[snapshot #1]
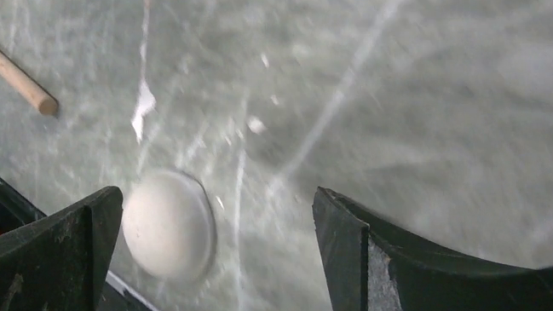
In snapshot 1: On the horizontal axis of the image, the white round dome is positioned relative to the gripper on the left.
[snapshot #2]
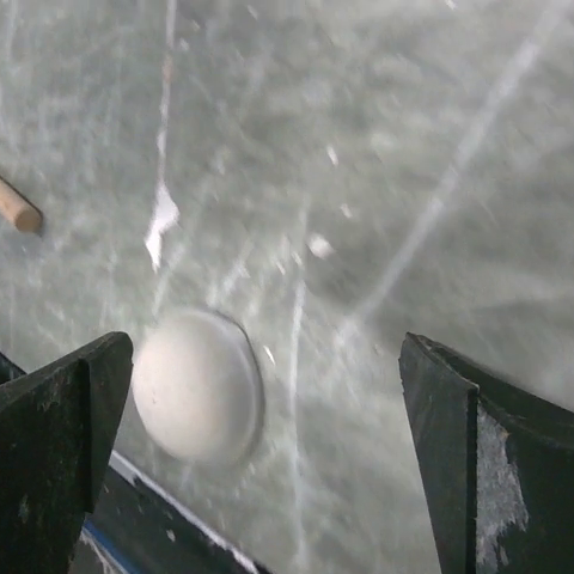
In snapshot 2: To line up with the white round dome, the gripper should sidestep left.
